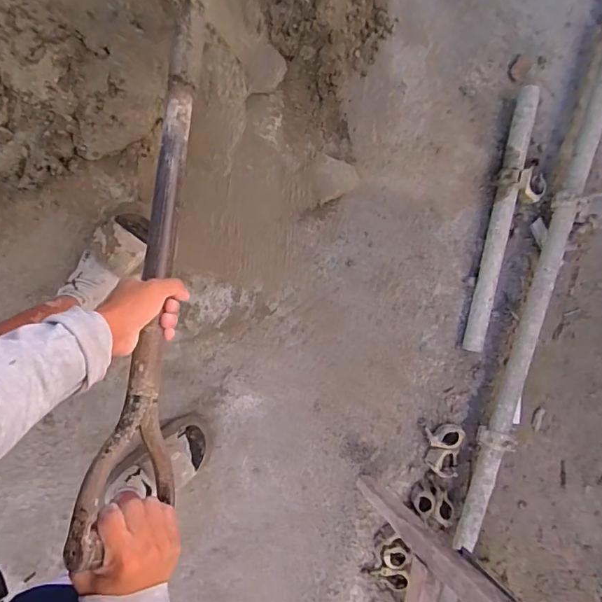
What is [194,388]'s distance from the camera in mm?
1061

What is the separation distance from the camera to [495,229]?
43.31 inches

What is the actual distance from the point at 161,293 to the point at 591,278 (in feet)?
3.869

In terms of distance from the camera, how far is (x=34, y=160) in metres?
0.962

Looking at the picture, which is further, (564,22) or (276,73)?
(564,22)

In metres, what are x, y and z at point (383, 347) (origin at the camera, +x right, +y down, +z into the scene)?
(0.208, 0.118, 1.126)

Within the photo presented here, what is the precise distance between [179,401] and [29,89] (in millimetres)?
751

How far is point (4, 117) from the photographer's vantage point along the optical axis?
3.074 feet

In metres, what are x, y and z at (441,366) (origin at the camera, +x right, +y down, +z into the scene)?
(0.360, 0.168, 1.142)

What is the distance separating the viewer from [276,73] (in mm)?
1033

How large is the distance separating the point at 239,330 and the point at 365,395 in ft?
1.162

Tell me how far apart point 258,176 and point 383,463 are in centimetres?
78.1

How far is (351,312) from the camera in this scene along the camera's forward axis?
1106 mm

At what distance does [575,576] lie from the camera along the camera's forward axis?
120.3 centimetres

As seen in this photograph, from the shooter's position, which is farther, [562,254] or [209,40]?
[562,254]

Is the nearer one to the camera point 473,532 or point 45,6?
point 45,6

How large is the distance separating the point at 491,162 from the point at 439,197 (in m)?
0.163

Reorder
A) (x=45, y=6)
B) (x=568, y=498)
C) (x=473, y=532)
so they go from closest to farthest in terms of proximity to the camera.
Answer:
(x=45, y=6) → (x=473, y=532) → (x=568, y=498)

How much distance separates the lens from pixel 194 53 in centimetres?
60.7

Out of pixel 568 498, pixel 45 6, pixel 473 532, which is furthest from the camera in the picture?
pixel 568 498

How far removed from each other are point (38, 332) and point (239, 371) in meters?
0.696

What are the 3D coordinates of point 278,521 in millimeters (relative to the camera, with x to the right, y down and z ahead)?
(-57, 551, 1113)

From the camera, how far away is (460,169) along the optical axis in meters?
1.112
